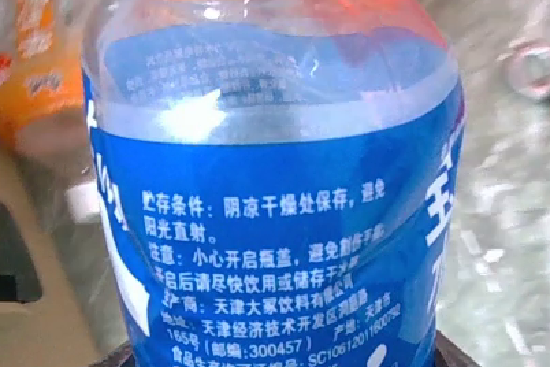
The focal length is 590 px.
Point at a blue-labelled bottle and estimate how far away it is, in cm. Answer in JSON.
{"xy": [274, 243], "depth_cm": 6.8}
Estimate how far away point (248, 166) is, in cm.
6.4
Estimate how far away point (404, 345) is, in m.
0.09
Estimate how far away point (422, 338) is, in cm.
9.6
